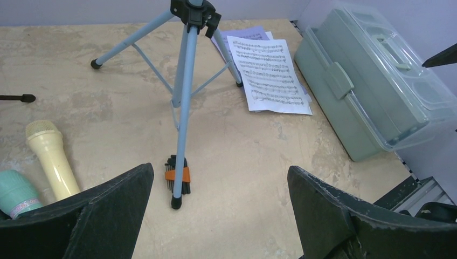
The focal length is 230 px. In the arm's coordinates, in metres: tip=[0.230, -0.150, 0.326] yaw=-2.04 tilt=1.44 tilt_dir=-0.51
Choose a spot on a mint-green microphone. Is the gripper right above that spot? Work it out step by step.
Mint-green microphone: at (19, 202)
Where the gripper would land: (172, 242)
Error right in the picture ≈ -0.226 m
Error up in the picture ≈ 0.037 m
Picture right, in the arm's axes = (cos(yaw), sin(yaw)) = (cos(-2.04), sin(-2.04)) = (-0.452, -0.892)
Picture up, in the arm's axes = (-sin(yaw), cos(yaw)) = (0.892, -0.452)
Move = error right · picture right + error up · picture up = -0.226 · (-0.452, -0.892) + 0.037 · (0.892, -0.452) = (0.135, 0.185) m
Goal = tip + move = (0.230, -0.150) + (0.135, 0.185) = (0.365, 0.035) m
Length of the move = √(0.135² + 0.185²) = 0.229 m
Lined up (within 0.02 m)? 0.229 ≥ 0.02, so no
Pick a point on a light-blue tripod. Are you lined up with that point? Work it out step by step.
Light-blue tripod: at (195, 12)
Where the gripper would land: (172, 242)
Error right in the picture ≈ -0.028 m (as if seen from straight overhead; perspective puts the point's pixel right of the landing spot)
Error up in the picture ≈ 0.244 m
Picture right, in the arm's axes = (cos(yaw), sin(yaw)) = (cos(-2.04), sin(-2.04)) = (-0.452, -0.892)
Picture up, in the arm's axes = (-sin(yaw), cos(yaw)) = (0.892, -0.452)
Move = error right · picture right + error up · picture up = -0.028 · (-0.452, -0.892) + 0.244 · (0.892, -0.452) = (0.230, -0.085) m
Goal = tip + move = (0.230, -0.150) + (0.230, -0.085) = (0.460, -0.235) m
Length of the move = √(0.230² + (-0.085)²) = 0.245 m
Lined up (within 0.02 m)? 0.245 ≥ 0.02, so no
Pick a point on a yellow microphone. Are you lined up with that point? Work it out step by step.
Yellow microphone: at (44, 138)
Where the gripper would land: (172, 242)
Error right in the picture ≈ -0.231 m
Error up in the picture ≈ 0.137 m
Picture right, in the arm's axes = (cos(yaw), sin(yaw)) = (cos(-2.04), sin(-2.04)) = (-0.452, -0.892)
Picture up, in the arm's axes = (-sin(yaw), cos(yaw)) = (0.892, -0.452)
Move = error right · picture right + error up · picture up = -0.231 · (-0.452, -0.892) + 0.137 · (0.892, -0.452) = (0.227, 0.144) m
Goal = tip + move = (0.230, -0.150) + (0.227, 0.144) = (0.457, -0.006) m
Length of the move = √(0.227² + 0.144²) = 0.269 m
Lined up (within 0.02 m)? 0.269 ≥ 0.02, so no
